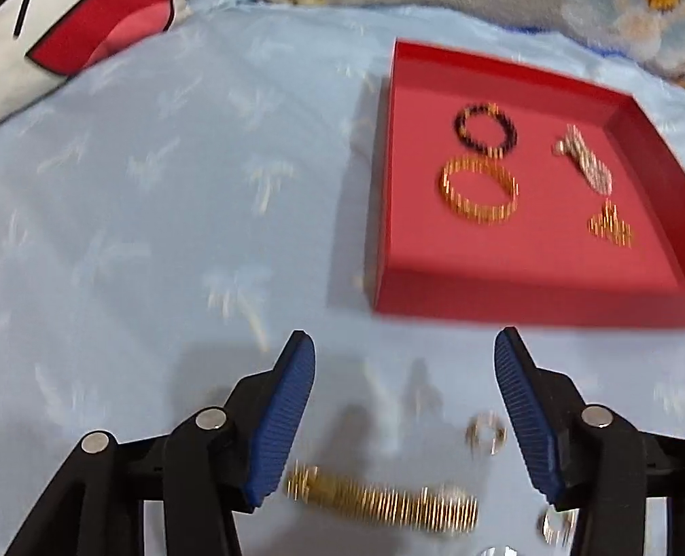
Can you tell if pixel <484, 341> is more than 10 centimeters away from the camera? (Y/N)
Y
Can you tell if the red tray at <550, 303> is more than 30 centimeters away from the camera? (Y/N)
N
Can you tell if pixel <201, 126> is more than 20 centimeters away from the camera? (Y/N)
Y
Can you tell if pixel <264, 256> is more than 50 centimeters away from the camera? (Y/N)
N
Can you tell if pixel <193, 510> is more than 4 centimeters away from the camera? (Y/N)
Y
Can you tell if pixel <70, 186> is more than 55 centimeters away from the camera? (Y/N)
N
